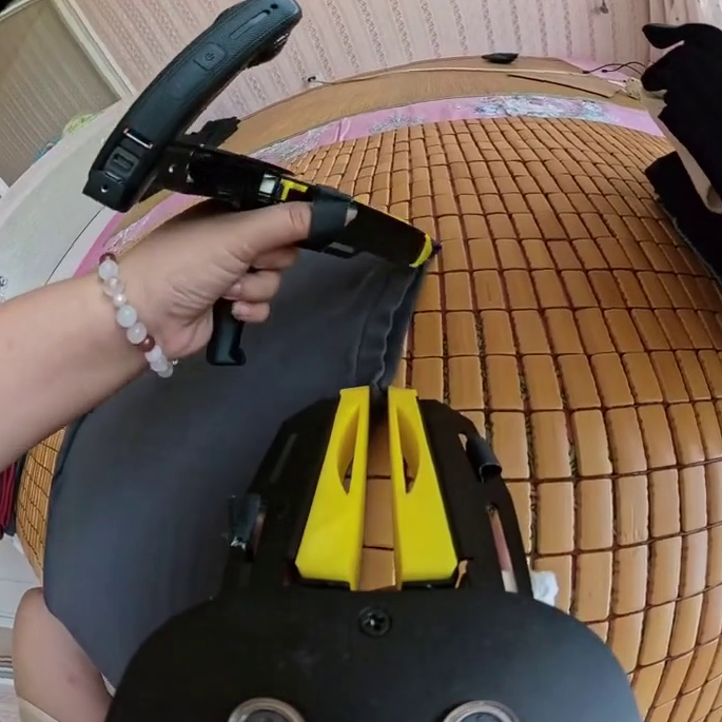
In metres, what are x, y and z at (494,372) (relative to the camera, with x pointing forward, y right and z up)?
(0.167, 0.081, -0.006)

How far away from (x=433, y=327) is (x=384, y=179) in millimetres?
237

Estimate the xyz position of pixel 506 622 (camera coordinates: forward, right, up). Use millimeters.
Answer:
(36, 26, -47)

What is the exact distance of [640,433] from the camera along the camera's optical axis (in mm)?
118

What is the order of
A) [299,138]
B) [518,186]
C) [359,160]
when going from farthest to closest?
[299,138] > [359,160] > [518,186]

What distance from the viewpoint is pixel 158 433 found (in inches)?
9.20

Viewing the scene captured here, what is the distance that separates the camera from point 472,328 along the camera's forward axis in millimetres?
188

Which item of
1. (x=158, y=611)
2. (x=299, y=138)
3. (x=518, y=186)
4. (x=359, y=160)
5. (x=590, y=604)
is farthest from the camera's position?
(x=299, y=138)

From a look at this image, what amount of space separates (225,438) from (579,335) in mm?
262

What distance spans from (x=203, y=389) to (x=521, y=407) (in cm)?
24.6

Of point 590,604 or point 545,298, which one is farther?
point 545,298

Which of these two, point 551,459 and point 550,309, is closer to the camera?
point 551,459

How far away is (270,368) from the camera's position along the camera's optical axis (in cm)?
22.3

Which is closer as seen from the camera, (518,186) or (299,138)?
(518,186)

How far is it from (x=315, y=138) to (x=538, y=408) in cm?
65.3

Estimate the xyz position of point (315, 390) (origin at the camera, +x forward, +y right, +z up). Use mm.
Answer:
(198, -31, -20)

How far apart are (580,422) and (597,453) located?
0.067 feet

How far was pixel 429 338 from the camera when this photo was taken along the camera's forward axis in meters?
0.20

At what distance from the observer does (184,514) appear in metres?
0.18

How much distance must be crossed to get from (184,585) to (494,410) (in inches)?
9.77

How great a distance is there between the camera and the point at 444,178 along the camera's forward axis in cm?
29.4

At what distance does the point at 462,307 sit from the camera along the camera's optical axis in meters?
0.20

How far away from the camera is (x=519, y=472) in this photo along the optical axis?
0.13 metres
